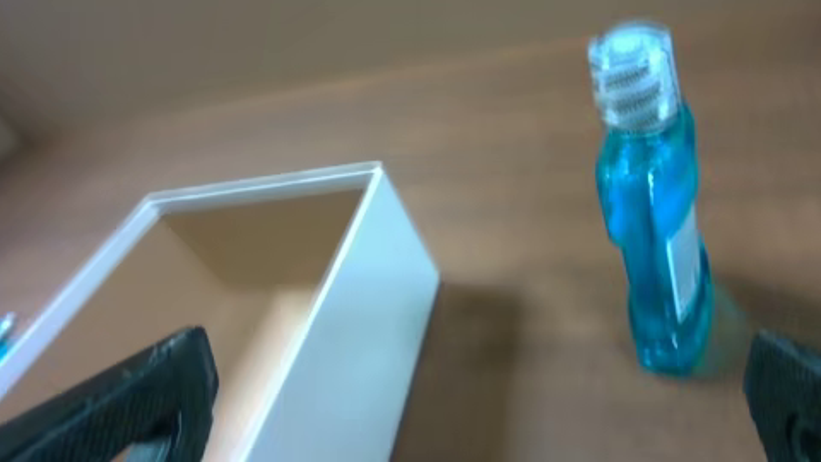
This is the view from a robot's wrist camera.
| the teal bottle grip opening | 4 cm. |
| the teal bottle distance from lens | 21 cm. |
